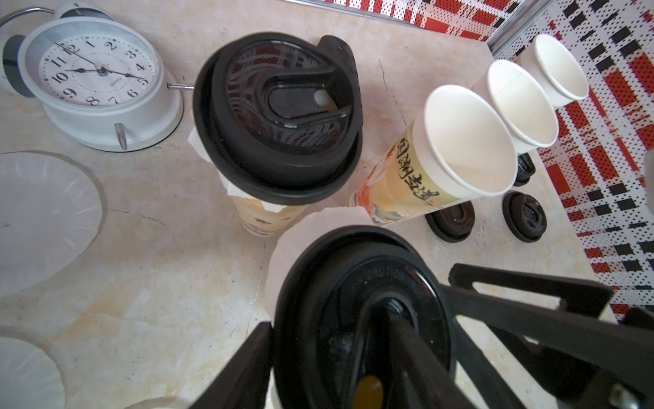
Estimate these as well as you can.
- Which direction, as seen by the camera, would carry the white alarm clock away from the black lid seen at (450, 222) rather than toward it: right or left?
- left
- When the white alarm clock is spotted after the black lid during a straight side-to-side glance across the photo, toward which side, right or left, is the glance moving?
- left
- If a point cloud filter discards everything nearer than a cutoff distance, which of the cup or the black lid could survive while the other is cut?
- the black lid
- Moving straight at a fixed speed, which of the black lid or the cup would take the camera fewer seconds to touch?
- the cup
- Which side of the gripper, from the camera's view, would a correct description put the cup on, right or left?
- right
